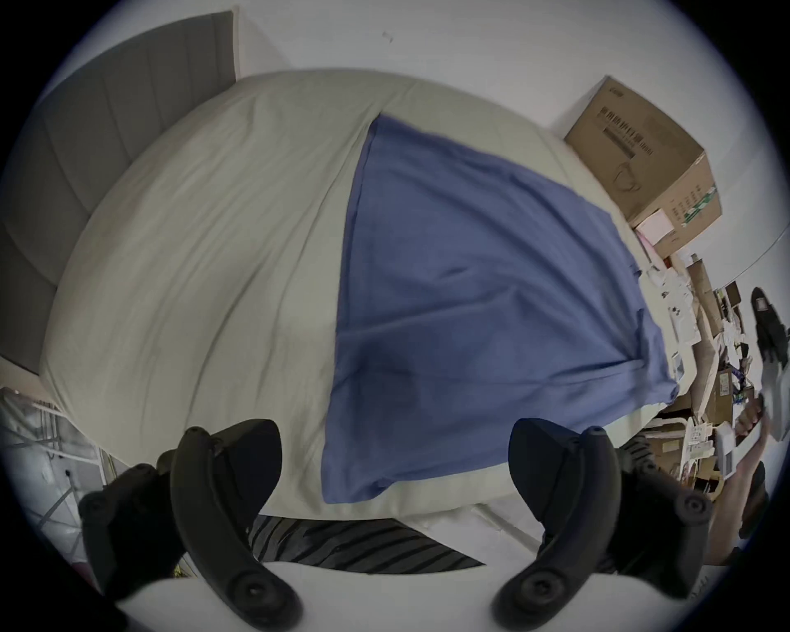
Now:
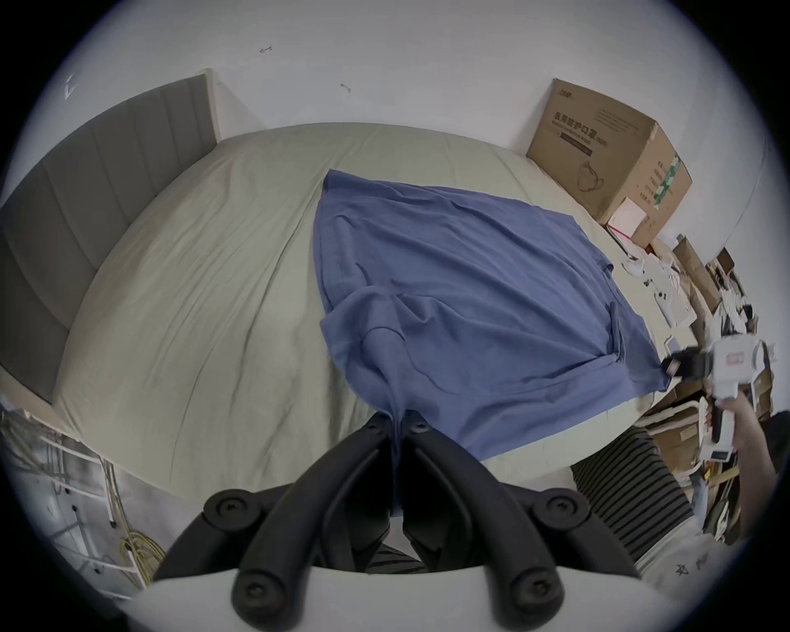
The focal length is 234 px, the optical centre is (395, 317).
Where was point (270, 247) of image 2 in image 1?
[308, 187]
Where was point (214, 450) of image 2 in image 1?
hidden
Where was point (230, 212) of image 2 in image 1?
[255, 145]
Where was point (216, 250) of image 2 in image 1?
[237, 186]
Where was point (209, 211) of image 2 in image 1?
[229, 144]
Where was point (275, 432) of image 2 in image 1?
[321, 424]
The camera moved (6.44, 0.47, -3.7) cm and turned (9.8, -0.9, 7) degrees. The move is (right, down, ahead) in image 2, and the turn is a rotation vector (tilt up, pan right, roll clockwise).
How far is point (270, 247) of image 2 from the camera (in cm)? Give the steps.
In image 1: (308, 187)
Lens distortion: too large to triangulate
Estimated depth ~ 28.4 cm
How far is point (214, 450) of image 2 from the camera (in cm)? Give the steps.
In image 1: hidden, so can't triangulate
Estimated depth ~ 14.5 cm
